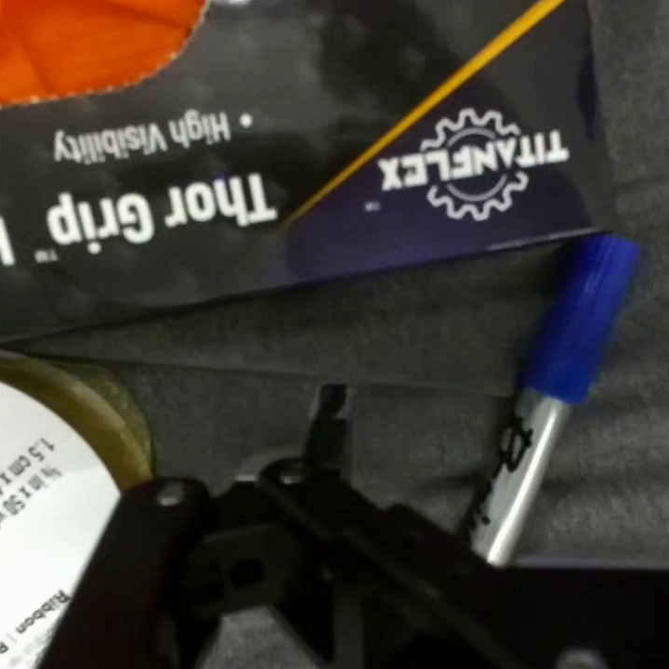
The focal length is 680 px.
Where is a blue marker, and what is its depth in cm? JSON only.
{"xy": [581, 321], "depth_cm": 18.2}
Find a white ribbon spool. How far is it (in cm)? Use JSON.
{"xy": [9, 465], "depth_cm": 16.8}
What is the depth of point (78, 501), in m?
0.171
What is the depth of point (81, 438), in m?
0.169
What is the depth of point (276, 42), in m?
0.123
